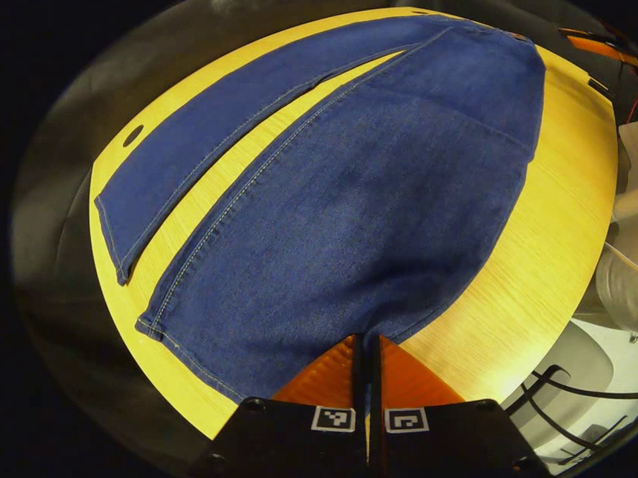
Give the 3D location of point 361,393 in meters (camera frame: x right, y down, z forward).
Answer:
(0.013, 0.067, 0.076)

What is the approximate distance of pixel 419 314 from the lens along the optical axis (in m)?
0.124

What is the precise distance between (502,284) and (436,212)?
70 mm

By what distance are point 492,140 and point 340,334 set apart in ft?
0.663

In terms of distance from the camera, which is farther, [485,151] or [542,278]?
[485,151]

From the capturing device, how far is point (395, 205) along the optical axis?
150 millimetres

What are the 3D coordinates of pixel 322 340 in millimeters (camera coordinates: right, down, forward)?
(-1, 69, 135)

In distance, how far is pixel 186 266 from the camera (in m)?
0.176

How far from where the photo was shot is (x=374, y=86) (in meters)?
0.191

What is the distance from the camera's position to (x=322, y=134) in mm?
182

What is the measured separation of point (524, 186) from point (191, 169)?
0.975 ft

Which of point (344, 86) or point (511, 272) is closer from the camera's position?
point (511, 272)

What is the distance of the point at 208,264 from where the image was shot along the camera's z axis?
17.1 centimetres

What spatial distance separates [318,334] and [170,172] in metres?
0.233

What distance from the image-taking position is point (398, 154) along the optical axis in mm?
161

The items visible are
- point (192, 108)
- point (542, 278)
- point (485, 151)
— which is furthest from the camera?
point (192, 108)

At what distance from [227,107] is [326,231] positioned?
0.726 ft

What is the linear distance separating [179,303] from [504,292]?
0.237 m

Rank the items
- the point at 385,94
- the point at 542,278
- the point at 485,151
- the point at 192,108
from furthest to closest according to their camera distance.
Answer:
1. the point at 192,108
2. the point at 385,94
3. the point at 485,151
4. the point at 542,278

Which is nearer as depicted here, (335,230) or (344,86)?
(335,230)

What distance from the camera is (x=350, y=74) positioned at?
0.704ft

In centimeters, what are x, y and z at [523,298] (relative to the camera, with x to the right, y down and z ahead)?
(13.0, 4.4, 11.4)

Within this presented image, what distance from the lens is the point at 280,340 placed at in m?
0.141
